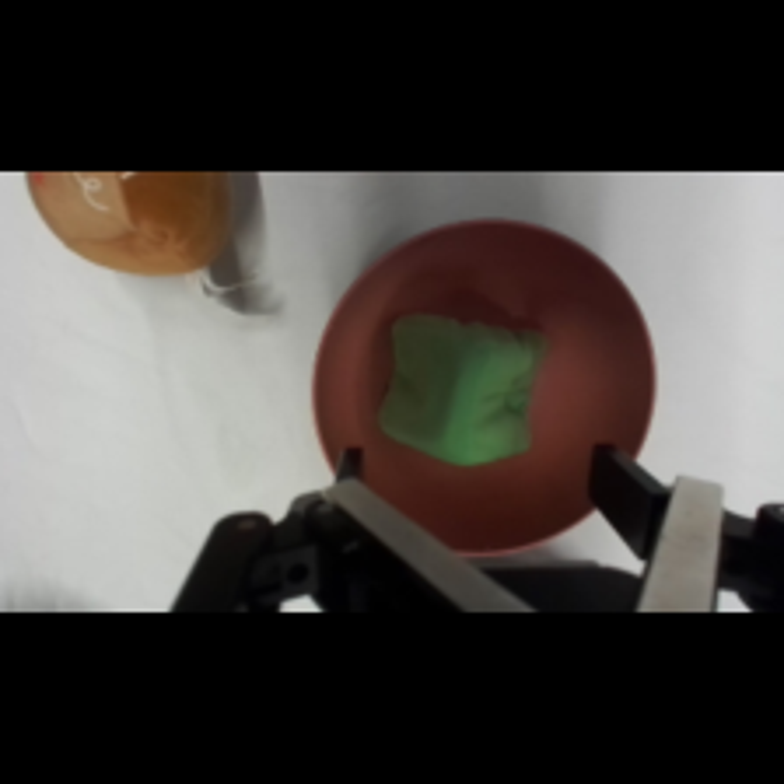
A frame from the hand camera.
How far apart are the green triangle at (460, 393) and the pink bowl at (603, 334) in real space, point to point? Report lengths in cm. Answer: Around 8.4 centimetres, point to point.
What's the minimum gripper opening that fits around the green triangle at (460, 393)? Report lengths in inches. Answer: Maybe 3.1 inches.
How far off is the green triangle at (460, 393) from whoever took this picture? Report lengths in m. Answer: I'd estimate 0.218 metres.
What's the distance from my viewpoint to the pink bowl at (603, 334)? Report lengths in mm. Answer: Roughly 225 millimetres.
